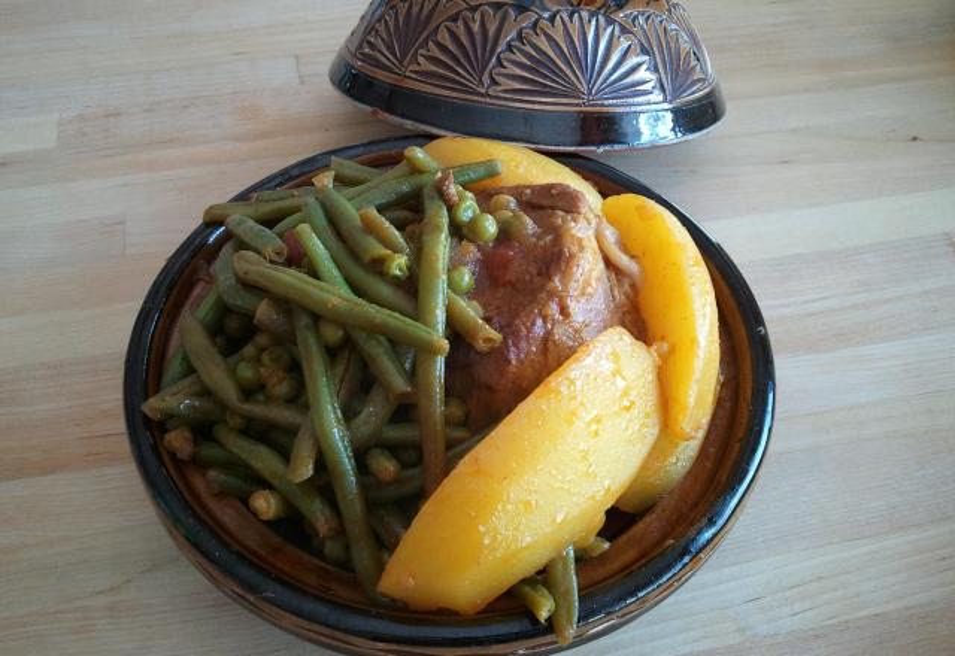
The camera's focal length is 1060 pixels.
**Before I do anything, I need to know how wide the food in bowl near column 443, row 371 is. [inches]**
about 7.4 inches

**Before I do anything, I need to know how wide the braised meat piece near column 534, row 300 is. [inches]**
about 2.7 inches

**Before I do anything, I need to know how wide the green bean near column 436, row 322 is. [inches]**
about 0.4 inches

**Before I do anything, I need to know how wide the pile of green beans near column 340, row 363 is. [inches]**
about 4.6 inches

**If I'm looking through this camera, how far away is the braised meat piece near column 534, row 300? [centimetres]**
about 36.7 centimetres

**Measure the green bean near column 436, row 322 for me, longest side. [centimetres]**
about 10.4 centimetres

